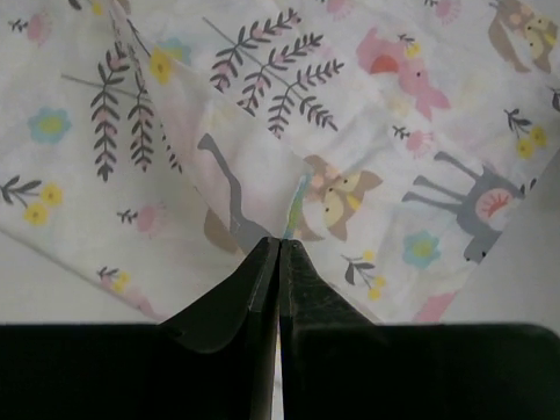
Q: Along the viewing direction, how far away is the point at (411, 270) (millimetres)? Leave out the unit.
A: 296
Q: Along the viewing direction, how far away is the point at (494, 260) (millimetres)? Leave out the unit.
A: 300
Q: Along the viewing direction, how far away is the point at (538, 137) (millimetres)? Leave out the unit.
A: 313
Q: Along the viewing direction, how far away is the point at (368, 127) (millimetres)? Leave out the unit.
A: 307
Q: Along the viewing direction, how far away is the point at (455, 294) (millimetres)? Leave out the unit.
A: 296
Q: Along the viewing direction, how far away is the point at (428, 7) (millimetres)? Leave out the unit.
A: 323
